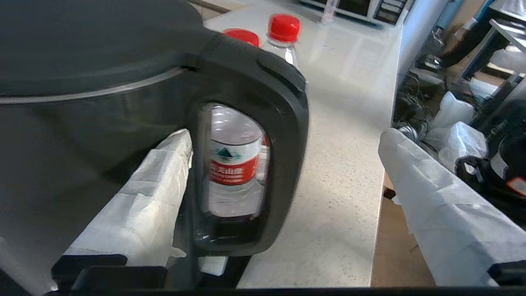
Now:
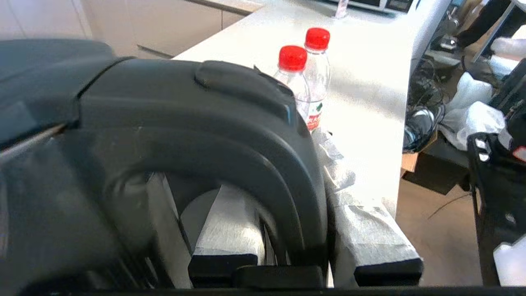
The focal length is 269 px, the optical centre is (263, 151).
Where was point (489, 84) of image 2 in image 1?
[471, 105]
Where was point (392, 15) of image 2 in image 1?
[380, 26]
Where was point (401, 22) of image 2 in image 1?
[388, 34]
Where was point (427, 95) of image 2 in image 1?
[411, 112]
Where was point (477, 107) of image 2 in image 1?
[459, 126]
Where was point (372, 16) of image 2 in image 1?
[360, 26]
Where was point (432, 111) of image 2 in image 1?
[415, 128]
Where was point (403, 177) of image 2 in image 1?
[385, 195]
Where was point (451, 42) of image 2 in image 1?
[434, 62]
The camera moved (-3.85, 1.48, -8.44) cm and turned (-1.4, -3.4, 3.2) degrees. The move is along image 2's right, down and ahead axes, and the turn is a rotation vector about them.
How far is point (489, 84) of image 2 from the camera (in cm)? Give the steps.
Match in image 1: (471, 105)
Lens distortion: small
Corrected for the turn = (471, 105) rotated by (1.4, 3.4, -3.2) degrees = (496, 83)
Shift in x = 496 - 489 = 7 px, too small to triangulate
Depth ~ 142.5 cm
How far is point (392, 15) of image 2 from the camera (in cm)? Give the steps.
Match in image 1: (380, 26)
Lens distortion: small
Corrected for the turn = (380, 26) rotated by (1.4, 3.4, -3.2) degrees = (393, 7)
Shift in y = 7 - 15 = -8 px, too small to triangulate
Depth ~ 115.7 cm
